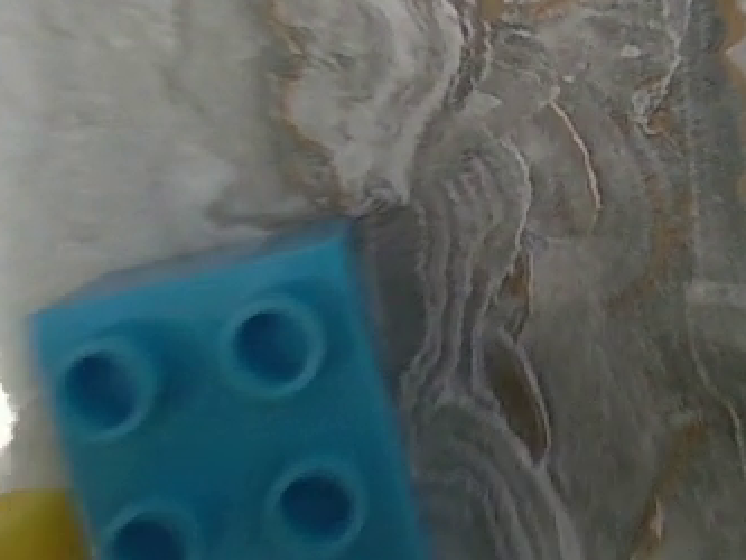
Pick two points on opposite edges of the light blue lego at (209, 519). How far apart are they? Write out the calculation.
True size ≈ 3.0 cm
Edge pixels: (93, 549), (407, 471)
Size in pixels = √((407 − 93)² + (549 − 471)²) = 324 px
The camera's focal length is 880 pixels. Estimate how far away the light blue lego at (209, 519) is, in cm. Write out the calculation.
Distance from the camera = focal length × true size ÷ size in pixels = 880 × 3.0 ÷ 324 = 8.1 cm
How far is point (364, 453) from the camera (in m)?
0.085
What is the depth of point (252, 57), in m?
0.101
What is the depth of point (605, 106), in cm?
10.5
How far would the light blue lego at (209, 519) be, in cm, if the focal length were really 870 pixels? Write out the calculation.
Distance from the camera = focal length × true size ÷ size in pixels = 870 × 3.0 ÷ 324 = 8.1 cm
